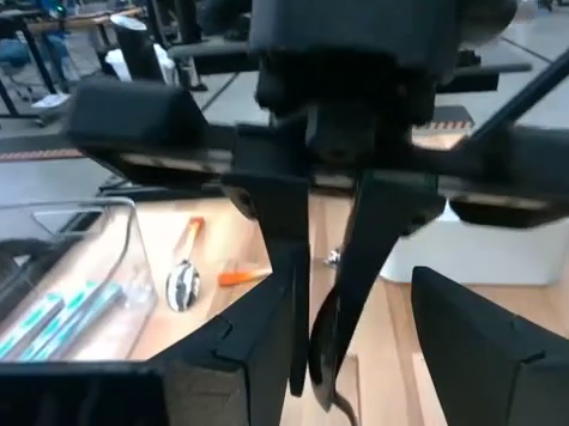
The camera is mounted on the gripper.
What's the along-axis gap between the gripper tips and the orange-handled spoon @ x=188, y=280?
Looks like 262 millimeters.

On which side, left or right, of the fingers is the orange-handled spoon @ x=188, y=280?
Easy: left.

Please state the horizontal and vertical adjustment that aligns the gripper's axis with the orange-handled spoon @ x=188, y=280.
Move 149 millimeters left and 150 millimeters down.

